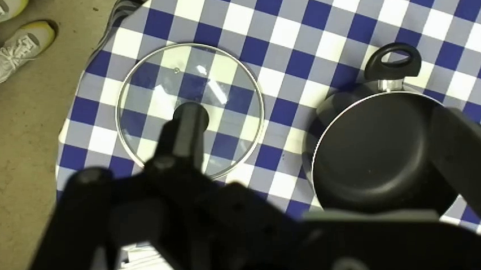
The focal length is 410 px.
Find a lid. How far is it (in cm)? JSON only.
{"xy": [189, 71], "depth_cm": 68.2}
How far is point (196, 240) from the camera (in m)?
0.097
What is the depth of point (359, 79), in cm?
70.4
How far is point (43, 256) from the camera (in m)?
0.083
